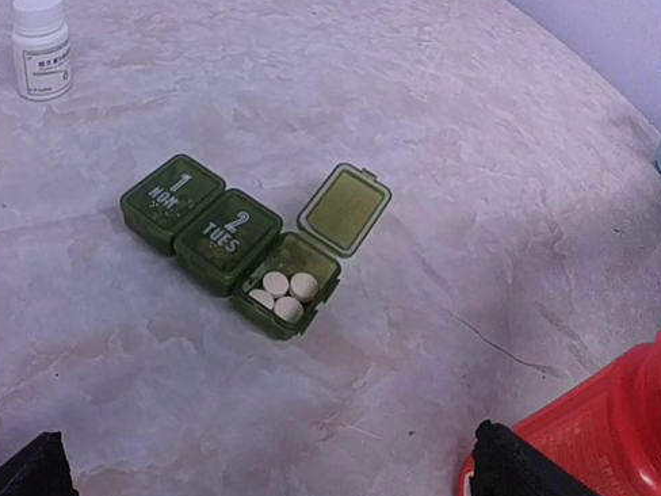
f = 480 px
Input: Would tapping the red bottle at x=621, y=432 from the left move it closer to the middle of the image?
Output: No.
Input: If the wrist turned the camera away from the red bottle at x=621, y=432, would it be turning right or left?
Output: Left.
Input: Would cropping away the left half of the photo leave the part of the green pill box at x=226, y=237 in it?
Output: No.
